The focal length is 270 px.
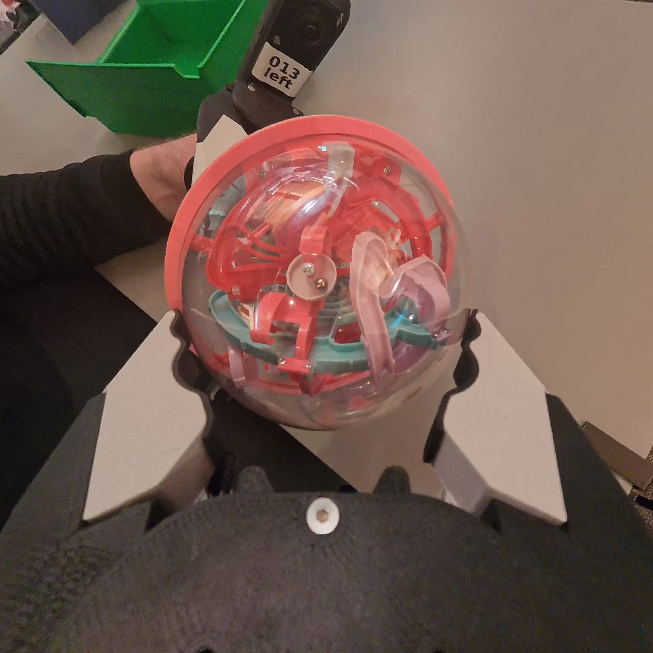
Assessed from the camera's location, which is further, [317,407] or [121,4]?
[121,4]

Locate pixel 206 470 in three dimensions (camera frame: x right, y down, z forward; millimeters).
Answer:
(-30, 36, 69)

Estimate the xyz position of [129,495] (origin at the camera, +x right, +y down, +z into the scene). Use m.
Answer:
(-0.040, 0.034, 0.056)

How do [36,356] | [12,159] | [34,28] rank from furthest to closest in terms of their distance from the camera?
[34,28], [12,159], [36,356]

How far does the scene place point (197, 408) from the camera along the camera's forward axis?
74 mm

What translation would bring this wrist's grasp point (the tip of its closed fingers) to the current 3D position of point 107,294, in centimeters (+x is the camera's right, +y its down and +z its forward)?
(-26.7, -2.4, 18.2)

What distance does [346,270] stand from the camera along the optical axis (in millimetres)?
115

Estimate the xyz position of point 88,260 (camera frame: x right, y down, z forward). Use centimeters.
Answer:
(-27.5, -7.7, 31.6)

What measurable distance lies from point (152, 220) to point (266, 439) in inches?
10.21

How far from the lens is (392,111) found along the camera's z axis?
319 millimetres

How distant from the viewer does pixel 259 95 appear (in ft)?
0.716

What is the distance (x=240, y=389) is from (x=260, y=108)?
0.703 feet

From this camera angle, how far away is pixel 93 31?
53.2 cm

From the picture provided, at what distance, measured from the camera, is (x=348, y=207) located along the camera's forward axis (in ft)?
0.384

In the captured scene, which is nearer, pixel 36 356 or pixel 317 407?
pixel 317 407

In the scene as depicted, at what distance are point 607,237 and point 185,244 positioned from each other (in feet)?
1.051

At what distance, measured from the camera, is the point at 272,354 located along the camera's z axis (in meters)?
0.113

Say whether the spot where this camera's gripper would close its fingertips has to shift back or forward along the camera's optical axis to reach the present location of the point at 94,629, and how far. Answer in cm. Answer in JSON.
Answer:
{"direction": "back", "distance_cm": 11.5}

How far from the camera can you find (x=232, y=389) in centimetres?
12.5

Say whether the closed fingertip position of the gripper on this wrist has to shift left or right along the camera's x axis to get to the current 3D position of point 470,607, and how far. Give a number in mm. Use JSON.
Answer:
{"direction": "right", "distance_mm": 20}

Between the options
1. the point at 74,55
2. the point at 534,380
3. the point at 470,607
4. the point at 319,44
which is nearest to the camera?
the point at 470,607

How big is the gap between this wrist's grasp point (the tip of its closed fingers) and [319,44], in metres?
0.188

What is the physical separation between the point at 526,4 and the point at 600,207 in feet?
0.930

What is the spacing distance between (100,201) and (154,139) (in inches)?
7.45

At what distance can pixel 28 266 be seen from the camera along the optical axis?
1.012 ft

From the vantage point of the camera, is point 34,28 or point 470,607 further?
point 34,28

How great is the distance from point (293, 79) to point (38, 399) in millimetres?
397
